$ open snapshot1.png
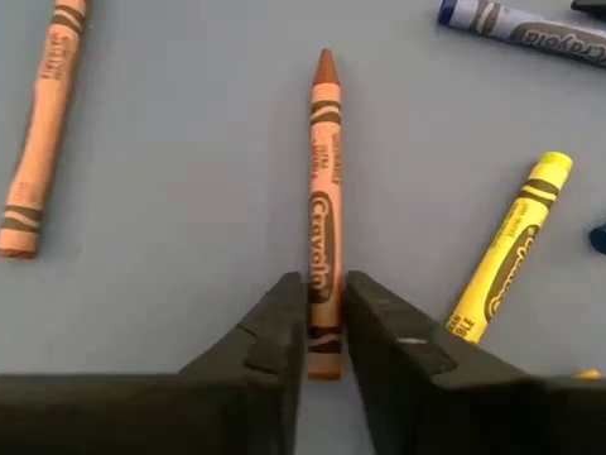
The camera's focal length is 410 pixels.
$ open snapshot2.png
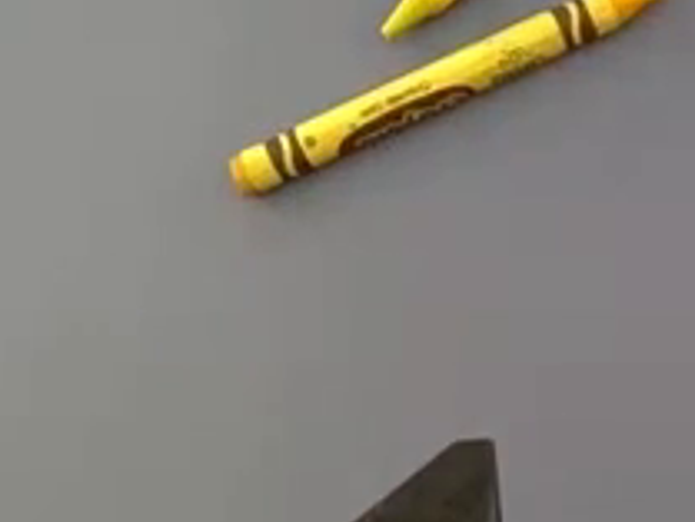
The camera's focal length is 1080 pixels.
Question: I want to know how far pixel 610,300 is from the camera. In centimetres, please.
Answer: 19.0

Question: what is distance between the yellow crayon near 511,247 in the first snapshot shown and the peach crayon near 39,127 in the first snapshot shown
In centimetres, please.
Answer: 12.9

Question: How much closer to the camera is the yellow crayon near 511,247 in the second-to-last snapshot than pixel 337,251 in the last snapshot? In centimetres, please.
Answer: 10.2

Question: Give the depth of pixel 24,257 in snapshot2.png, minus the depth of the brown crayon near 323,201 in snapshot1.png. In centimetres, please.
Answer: 12.4

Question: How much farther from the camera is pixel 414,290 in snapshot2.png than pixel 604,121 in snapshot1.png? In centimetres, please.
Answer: 8.2

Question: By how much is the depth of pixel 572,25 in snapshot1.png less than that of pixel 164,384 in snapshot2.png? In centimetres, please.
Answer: 9.2

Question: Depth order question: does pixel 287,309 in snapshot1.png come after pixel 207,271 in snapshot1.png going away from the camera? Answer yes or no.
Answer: no

